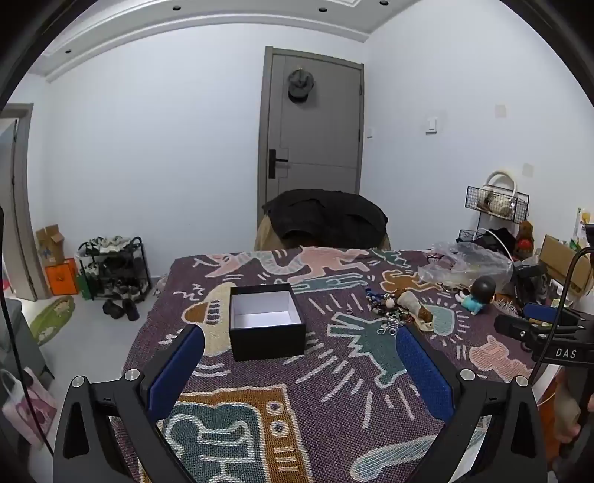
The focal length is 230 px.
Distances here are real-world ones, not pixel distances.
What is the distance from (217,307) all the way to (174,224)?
1547 mm

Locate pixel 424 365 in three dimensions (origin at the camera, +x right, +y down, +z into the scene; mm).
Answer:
(52, 44, 77)

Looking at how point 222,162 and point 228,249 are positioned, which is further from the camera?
point 228,249

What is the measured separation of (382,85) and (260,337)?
1918 mm

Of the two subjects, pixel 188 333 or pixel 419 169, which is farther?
pixel 419 169

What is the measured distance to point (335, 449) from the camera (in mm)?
176

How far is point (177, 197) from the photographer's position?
1.579 m

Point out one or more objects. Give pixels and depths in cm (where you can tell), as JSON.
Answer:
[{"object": "table", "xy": [334, 371], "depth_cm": 28.6}, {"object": "open black box", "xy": [266, 321]}]

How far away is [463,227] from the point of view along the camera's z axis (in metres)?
0.915

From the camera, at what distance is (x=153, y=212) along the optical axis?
1.559 m

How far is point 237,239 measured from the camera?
184.9 cm

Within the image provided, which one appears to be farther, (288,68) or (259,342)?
(288,68)

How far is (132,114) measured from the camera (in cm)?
119.2

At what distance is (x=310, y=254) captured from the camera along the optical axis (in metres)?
0.645

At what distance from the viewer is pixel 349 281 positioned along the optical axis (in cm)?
53.6

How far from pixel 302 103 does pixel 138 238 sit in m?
1.720

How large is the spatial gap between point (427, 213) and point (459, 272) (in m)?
0.874

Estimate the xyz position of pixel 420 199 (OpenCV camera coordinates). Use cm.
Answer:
(73.7, -35.7, 121.4)
